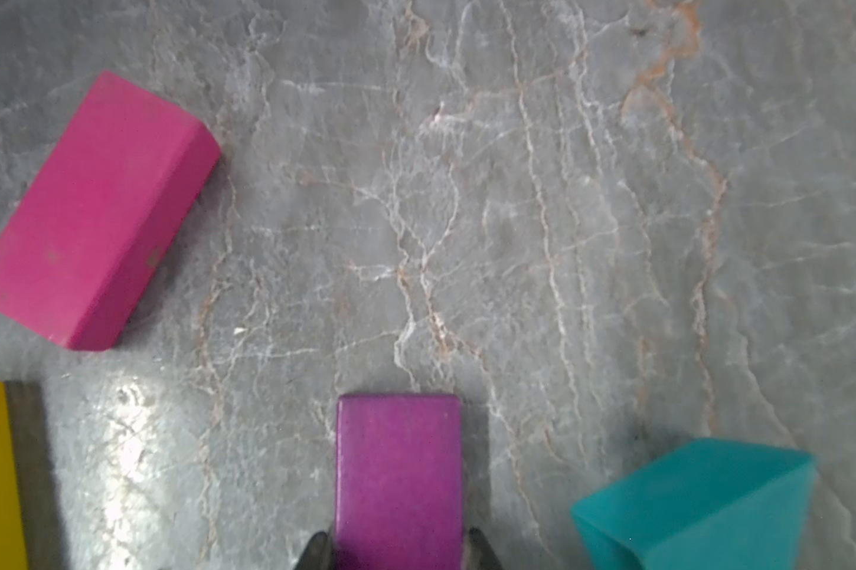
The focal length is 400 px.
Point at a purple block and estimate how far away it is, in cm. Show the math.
Position in the image: (398, 455)
Edge pixels: (332, 537), (463, 536)
Apparent size = sqrt((463 - 332)^2 + (537 - 536)^2) = 131 px
Real size ≈ 2.9 cm
Depth = focal length * real size / apparent size = 400 * 2.9 / 131 = 8.9 cm
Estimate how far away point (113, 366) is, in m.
0.105
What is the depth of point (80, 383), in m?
0.104
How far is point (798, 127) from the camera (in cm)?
11.8
